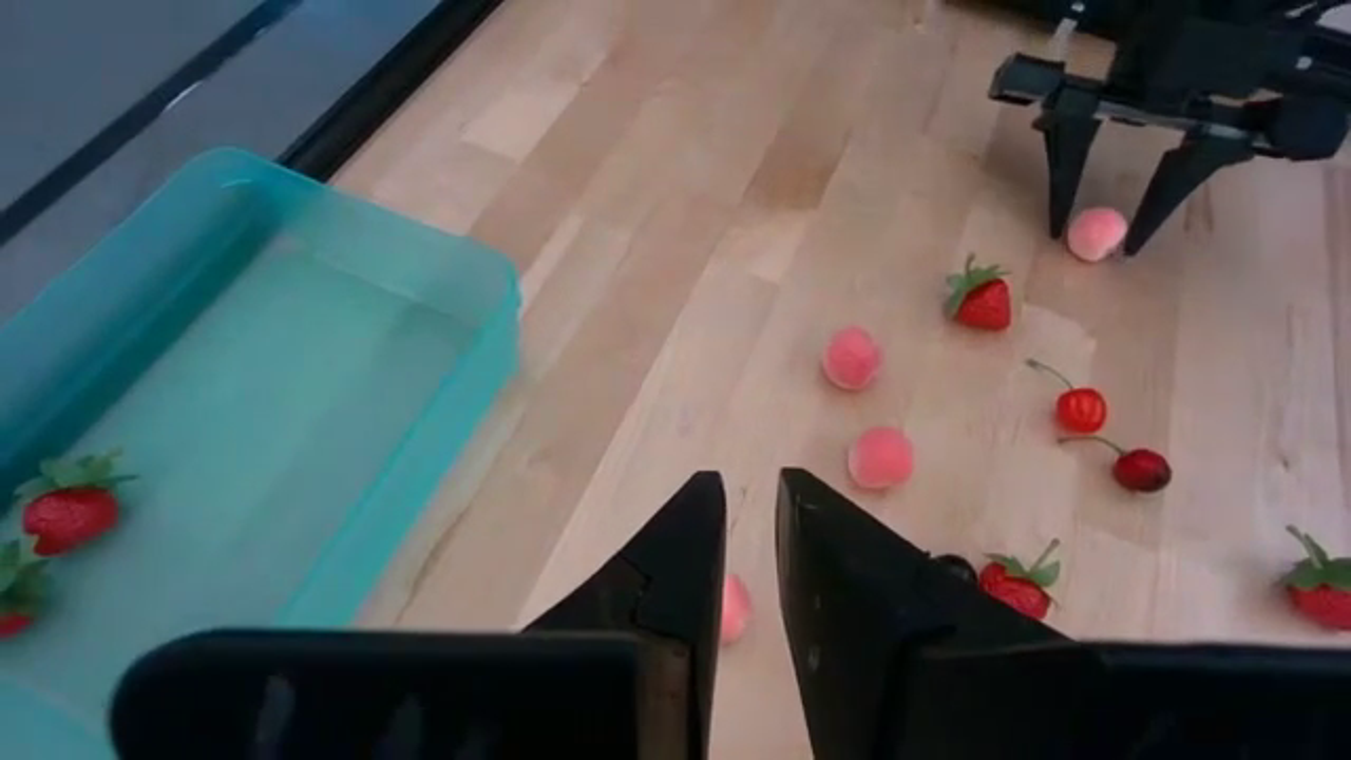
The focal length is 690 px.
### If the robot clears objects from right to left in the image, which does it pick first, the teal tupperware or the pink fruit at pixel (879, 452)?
The pink fruit.

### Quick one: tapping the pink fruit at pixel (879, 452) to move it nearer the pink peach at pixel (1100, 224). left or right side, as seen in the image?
Left.

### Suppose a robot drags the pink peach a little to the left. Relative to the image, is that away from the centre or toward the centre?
Toward the centre.

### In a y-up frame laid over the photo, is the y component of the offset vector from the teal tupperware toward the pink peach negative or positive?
Positive.

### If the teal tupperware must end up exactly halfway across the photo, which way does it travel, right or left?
Right.

